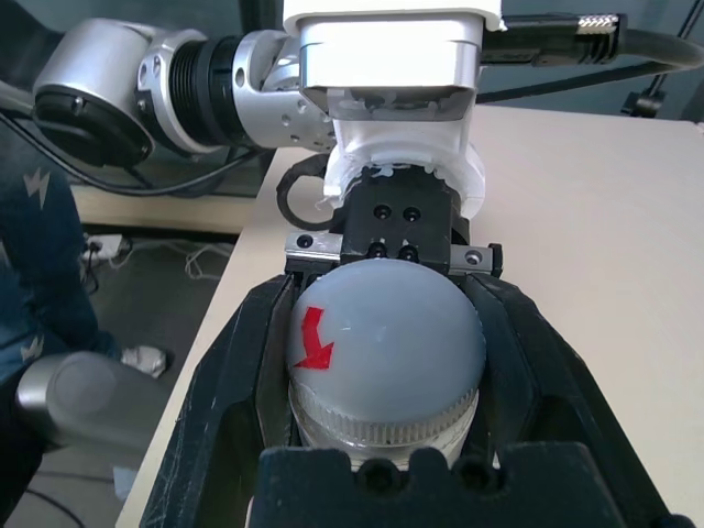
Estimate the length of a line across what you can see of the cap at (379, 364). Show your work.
Real size ≈ 4.6 cm
Edges: (287, 364), (484, 364)
Size in pixels = 484 - 287 = 197 px
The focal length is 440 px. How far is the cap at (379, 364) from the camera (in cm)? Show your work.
Distance = focal length * real size / size in pixels = 440 * 4.6 / 197 = 10.3 cm
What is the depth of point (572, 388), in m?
0.080
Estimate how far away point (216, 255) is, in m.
1.486
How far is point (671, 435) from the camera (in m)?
0.306
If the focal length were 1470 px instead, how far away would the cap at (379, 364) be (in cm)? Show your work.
Distance = focal length * real size / size in pixels = 1470 * 4.6 / 197 = 34.3 cm
